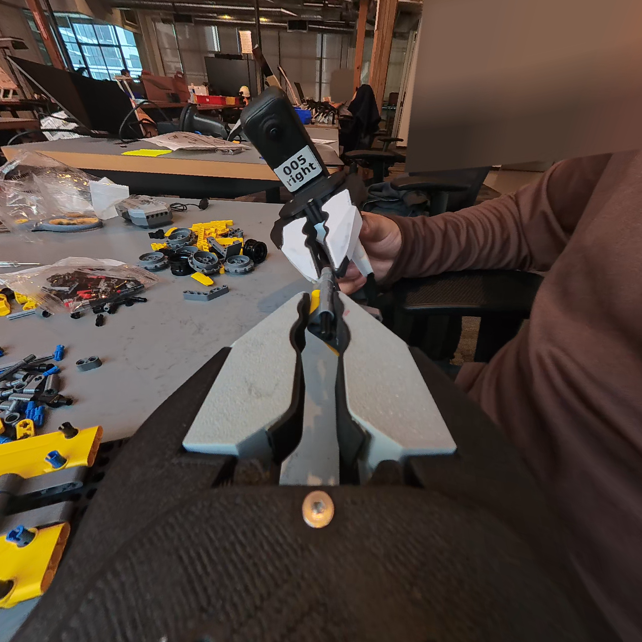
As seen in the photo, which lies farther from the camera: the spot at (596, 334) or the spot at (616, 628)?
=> The spot at (596, 334) is more distant.
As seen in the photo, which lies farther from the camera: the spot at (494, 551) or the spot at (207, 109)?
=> The spot at (207, 109) is more distant.
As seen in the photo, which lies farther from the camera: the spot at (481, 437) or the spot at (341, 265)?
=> The spot at (341, 265) is more distant.
